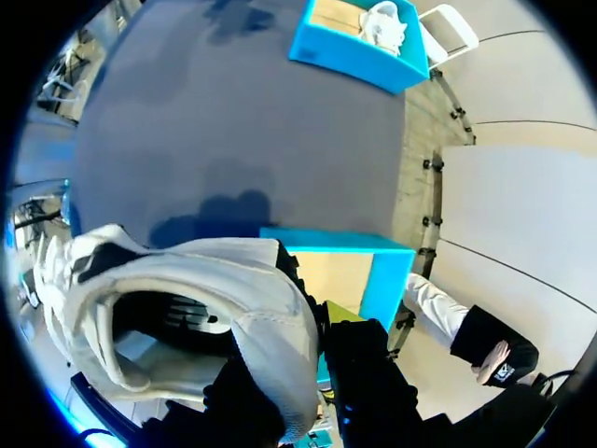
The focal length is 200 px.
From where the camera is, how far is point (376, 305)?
1.529 ft

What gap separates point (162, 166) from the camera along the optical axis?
0.318 m

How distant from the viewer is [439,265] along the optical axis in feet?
4.909

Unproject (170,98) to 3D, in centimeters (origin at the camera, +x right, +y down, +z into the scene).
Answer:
(-31.7, -29.4, 27.9)

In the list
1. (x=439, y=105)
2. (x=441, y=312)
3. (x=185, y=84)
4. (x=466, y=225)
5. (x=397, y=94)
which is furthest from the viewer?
(x=439, y=105)

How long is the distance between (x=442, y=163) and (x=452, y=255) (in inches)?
31.32

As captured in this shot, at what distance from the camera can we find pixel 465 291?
1.183m

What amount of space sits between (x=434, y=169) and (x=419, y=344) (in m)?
1.804

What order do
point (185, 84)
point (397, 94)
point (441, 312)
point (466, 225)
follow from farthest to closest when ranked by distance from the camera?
point (466, 225)
point (441, 312)
point (397, 94)
point (185, 84)

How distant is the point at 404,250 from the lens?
361mm

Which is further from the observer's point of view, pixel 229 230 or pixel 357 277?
pixel 357 277

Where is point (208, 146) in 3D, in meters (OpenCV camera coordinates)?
(-0.213, -0.173, 0.340)

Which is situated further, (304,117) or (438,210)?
(438,210)

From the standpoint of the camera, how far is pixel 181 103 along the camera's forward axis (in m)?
0.293

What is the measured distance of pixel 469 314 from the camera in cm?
82.7

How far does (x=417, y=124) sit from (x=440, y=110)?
0.480m

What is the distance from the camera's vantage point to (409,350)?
5.786 ft

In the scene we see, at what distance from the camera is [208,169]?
35.2cm

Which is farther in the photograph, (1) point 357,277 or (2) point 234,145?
(1) point 357,277

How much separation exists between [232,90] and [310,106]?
0.586 ft

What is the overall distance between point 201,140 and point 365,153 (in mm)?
375

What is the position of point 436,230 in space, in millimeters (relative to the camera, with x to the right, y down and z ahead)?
(1182, 4, 1594)

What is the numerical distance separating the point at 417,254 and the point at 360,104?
1.608 m
